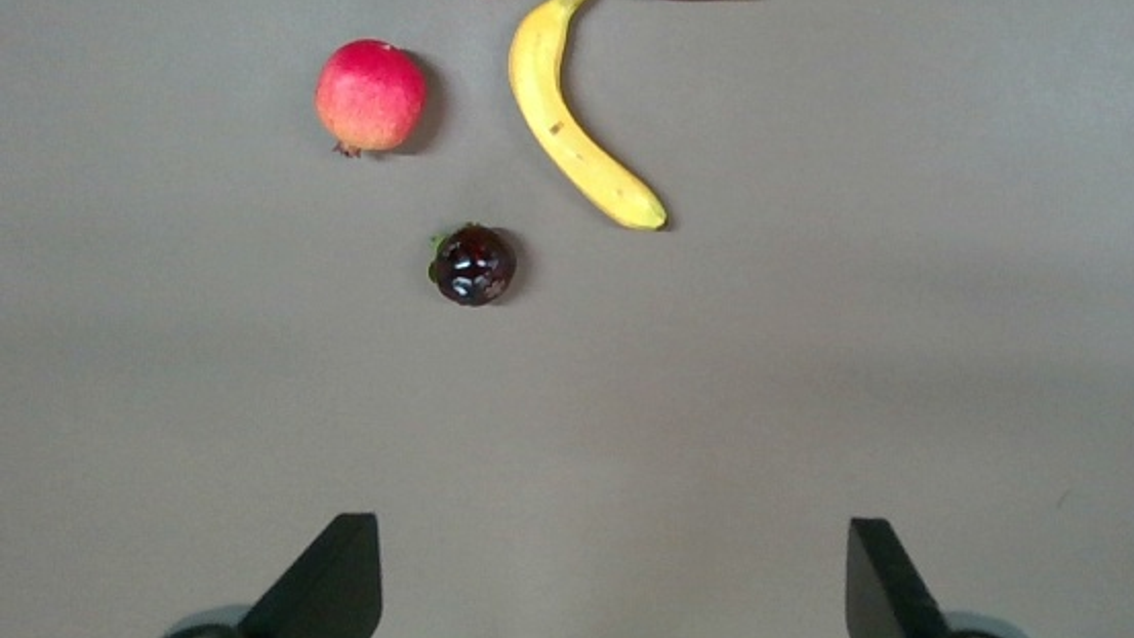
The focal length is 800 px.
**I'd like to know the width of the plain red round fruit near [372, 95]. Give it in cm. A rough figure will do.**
8 cm

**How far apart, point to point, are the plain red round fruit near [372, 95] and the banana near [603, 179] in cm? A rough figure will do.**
17 cm

